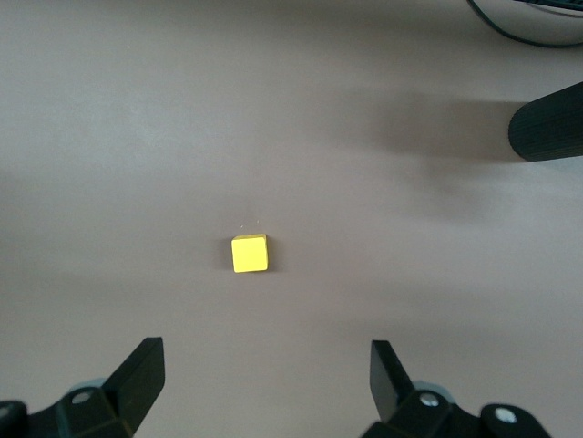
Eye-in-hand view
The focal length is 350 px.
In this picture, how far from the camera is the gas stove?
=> I don't see any gas stove in this image.
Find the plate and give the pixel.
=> I can't see the plate here.
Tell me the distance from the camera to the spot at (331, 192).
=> 57.0 centimetres
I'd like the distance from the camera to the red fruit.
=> I can't find the red fruit in this picture.
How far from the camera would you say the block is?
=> 52.6 centimetres
